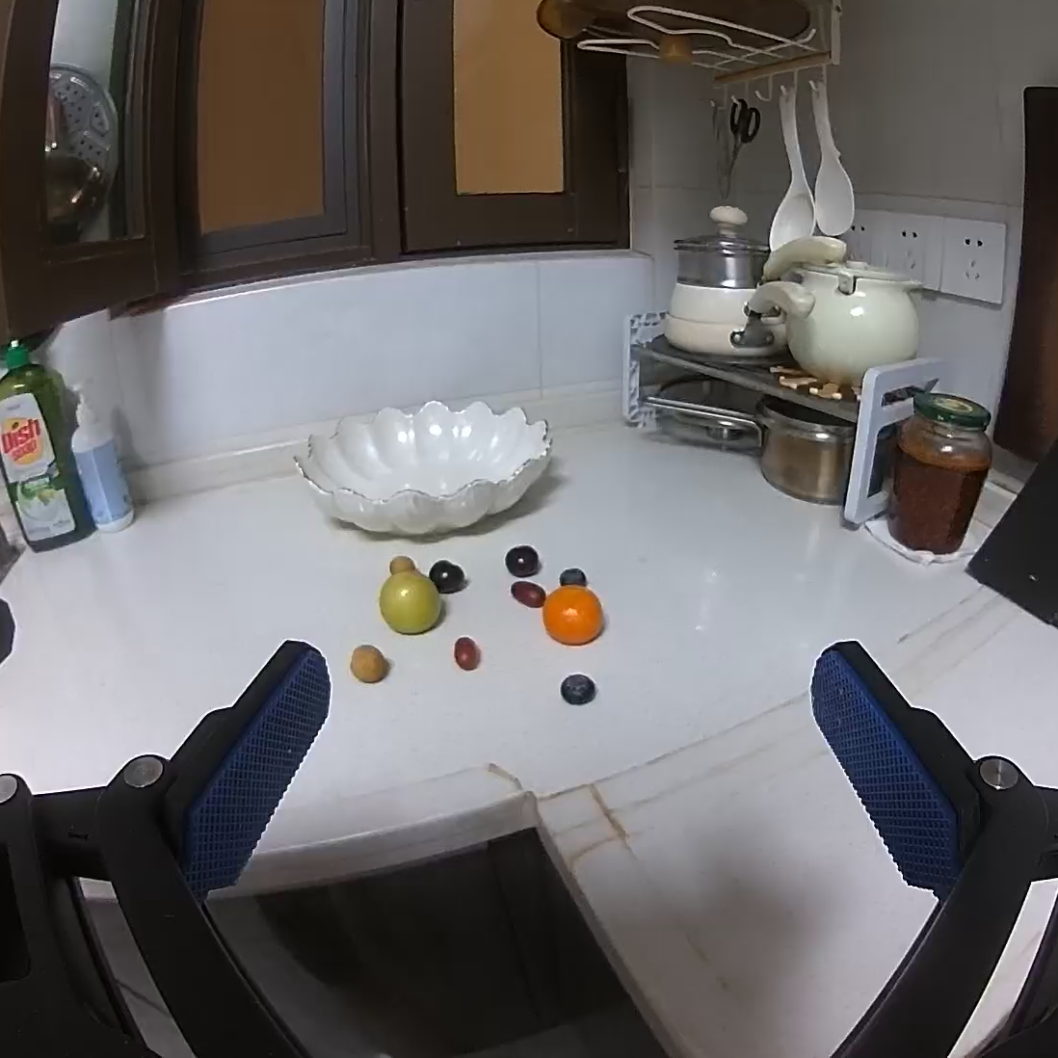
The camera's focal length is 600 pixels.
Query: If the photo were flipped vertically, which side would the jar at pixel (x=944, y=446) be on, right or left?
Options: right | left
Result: right
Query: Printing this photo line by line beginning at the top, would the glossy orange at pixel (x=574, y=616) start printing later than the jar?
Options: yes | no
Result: yes
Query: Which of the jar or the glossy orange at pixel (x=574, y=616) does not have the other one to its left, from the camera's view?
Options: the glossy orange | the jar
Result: the glossy orange
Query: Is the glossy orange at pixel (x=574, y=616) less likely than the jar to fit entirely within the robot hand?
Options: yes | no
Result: no
